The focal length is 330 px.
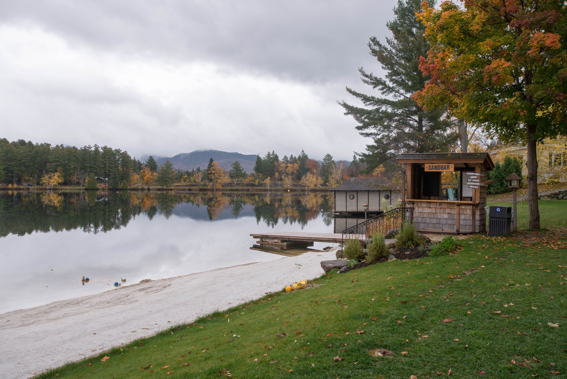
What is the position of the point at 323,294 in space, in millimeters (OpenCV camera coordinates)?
(980, 2580, 8023)

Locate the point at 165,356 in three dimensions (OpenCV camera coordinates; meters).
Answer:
(-2.03, 2.87, 5.60)

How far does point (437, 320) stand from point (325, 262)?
276 inches

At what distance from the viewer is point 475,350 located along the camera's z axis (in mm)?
4109

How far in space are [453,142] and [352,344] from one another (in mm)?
23964

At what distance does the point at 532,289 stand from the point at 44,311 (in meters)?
13.4

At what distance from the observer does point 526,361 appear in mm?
3740

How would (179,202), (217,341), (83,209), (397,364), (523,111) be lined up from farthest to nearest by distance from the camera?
(179,202), (83,209), (523,111), (217,341), (397,364)

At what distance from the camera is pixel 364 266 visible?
10.4 meters

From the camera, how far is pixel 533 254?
863 cm

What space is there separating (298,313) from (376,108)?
2212cm

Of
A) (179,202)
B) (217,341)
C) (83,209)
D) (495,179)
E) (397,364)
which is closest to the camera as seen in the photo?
(397,364)

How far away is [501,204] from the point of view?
25.4 meters

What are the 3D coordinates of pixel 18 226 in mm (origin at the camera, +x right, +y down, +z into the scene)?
(-23442, 3304, 28828)

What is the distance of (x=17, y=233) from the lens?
25719 mm

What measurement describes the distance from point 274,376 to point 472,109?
447 inches

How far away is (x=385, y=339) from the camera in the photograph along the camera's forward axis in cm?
459

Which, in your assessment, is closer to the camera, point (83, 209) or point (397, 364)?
point (397, 364)

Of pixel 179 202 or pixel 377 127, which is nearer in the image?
pixel 377 127

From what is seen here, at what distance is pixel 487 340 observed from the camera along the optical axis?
4316mm

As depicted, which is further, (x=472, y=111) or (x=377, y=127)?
(x=377, y=127)

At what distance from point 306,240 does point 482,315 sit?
58.0 feet

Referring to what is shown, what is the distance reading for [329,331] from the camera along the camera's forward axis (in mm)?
5184
